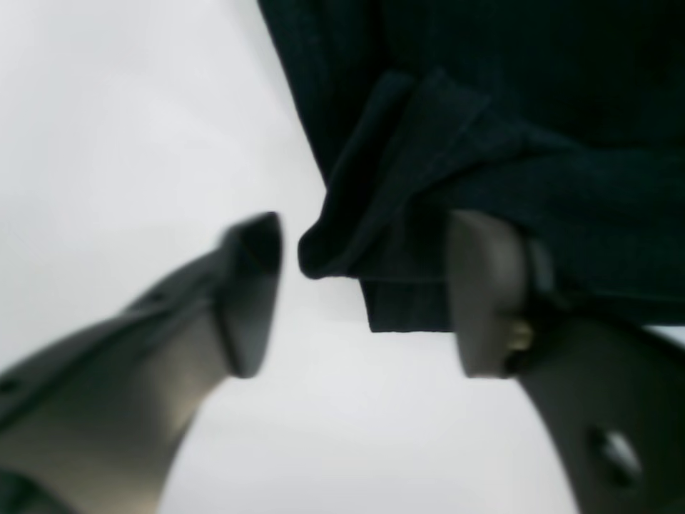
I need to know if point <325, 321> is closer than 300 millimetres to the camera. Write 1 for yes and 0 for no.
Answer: 1
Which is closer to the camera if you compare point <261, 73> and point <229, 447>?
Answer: Point <261, 73>.
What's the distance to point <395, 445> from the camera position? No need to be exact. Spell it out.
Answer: Two hundred twelve millimetres.
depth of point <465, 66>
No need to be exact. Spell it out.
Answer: One hundred eighteen millimetres.
